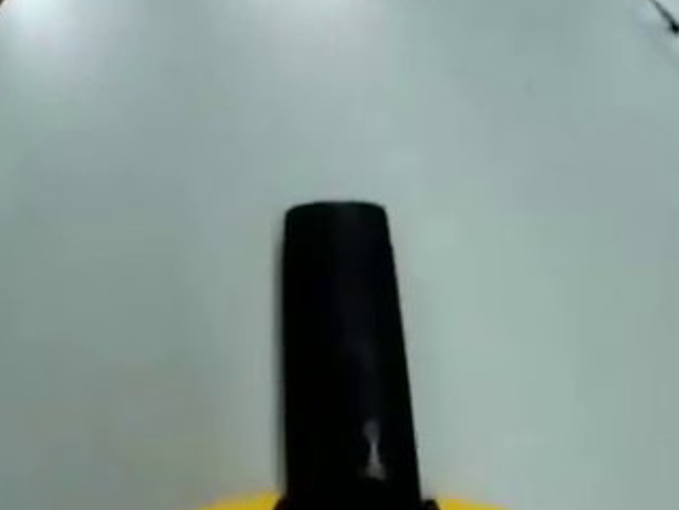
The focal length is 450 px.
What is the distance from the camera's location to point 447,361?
0.141 metres

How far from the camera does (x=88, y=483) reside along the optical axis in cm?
11.8

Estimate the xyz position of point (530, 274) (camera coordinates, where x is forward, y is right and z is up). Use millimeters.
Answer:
(158, 71, -7)

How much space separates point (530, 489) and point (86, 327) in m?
0.162

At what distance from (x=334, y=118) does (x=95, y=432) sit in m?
0.160

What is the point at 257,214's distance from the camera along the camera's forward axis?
0.170m

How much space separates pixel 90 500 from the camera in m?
0.115

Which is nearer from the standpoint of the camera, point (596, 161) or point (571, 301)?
point (571, 301)

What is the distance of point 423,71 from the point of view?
0.218 meters

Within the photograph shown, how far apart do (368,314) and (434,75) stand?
0.479ft

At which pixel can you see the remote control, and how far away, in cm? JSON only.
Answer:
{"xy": [349, 372], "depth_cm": 11.9}

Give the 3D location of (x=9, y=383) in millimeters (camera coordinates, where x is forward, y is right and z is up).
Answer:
(133, -126, -46)

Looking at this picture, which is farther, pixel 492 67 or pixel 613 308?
pixel 492 67

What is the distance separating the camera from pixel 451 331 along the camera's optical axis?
147 mm

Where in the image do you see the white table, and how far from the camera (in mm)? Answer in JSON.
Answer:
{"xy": [626, 289], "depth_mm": 156}

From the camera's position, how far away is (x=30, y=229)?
0.550 ft

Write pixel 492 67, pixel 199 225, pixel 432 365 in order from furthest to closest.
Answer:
pixel 492 67
pixel 199 225
pixel 432 365

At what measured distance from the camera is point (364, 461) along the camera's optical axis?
0.347 feet

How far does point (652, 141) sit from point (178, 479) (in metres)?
0.273
